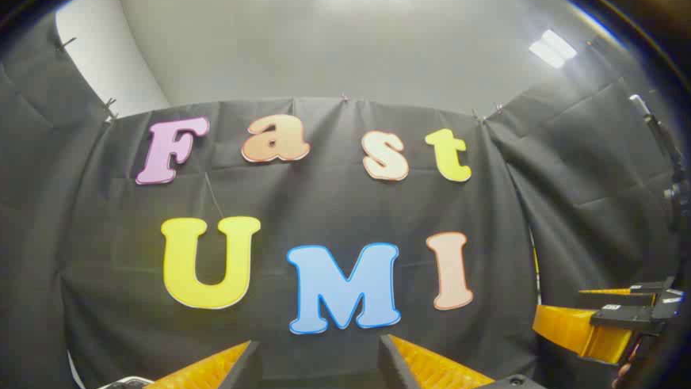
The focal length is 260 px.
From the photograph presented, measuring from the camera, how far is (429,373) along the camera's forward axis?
8.7 cm

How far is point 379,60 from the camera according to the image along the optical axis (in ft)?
6.920

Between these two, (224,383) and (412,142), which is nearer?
(224,383)

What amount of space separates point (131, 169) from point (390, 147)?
3.692 ft

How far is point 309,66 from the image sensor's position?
2166mm

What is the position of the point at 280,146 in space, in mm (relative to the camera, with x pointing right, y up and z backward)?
(-254, 224, -973)

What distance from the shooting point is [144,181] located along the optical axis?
78.2cm

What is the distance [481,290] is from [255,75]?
8.788ft

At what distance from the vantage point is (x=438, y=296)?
2.680ft

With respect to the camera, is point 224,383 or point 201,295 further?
point 201,295

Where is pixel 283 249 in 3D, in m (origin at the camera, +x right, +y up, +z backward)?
(-0.202, -0.202, -0.791)

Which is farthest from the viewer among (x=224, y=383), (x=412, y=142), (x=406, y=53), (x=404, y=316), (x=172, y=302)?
(x=406, y=53)

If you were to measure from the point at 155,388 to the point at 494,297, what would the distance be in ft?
3.478

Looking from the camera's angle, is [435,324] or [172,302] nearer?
[172,302]

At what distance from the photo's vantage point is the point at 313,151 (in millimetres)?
994

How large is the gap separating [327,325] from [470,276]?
60.5 cm

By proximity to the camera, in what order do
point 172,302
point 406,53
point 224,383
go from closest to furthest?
point 224,383 → point 172,302 → point 406,53

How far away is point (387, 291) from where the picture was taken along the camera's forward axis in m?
0.786

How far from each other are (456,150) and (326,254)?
85.3 centimetres

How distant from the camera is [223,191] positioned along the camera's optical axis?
2.766 ft

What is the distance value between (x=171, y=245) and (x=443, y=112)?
1.454 meters

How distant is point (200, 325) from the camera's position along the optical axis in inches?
23.35

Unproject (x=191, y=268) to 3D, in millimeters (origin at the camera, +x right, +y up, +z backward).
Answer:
(-494, -261, -672)
